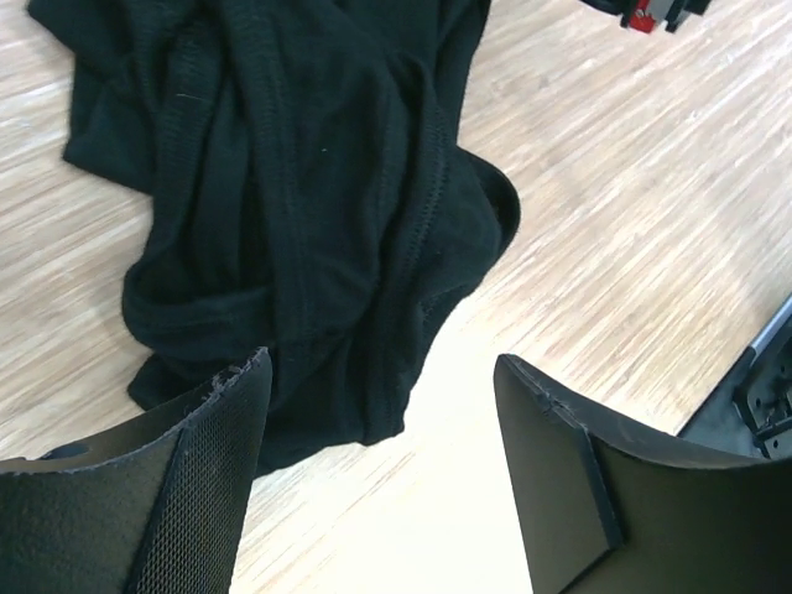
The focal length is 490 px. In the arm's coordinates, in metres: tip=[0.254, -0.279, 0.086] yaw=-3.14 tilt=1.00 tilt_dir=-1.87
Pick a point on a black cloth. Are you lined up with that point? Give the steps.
Black cloth: pixel (326, 225)
Going straight down, the gripper lands at: (338, 351)
Gap right in the picture: about -0.010 m
Gap up in the picture: about 0.046 m
Picture right, in the arm's axes = (cos(yaw), sin(yaw)) = (cos(-3.14), sin(-3.14)) = (-1.000, -0.002)
Picture up, in the arm's axes = (-sin(yaw), cos(yaw)) = (0.002, -1.000)
Move = gap right * picture right + gap up * picture up = -0.010 * (-1.000, -0.002) + 0.046 * (0.002, -1.000) = (0.010, -0.046) m
Target = tip + move = (0.254, -0.279) + (0.010, -0.046) = (0.264, -0.325) m
Length of the move = sqrt(0.010^2 + (-0.046)^2) = 0.047 m
Lined up (within 0.02 m)? 0.047 >= 0.02, so no
